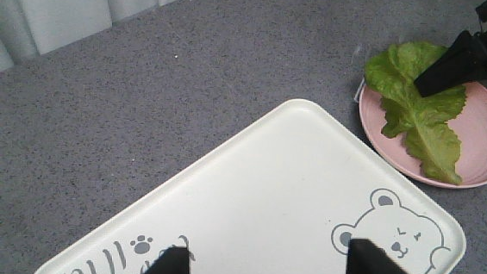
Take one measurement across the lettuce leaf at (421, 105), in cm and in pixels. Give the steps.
True size ~ 17.1 cm
Edge pixels: (403, 44), (445, 181)
Apparent size = sqrt((445 - 403)**2 + (181 - 44)**2) = 143 px
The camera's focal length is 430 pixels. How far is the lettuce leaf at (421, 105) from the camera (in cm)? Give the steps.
Distance = focal length * true size / apparent size = 430 * 17.1 / 143 = 51.4 cm
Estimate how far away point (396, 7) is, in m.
0.696
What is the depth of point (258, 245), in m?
0.441
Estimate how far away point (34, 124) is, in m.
0.498
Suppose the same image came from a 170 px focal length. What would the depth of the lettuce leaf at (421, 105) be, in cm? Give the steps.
Distance = focal length * true size / apparent size = 170 * 17.1 / 143 = 20.3 cm
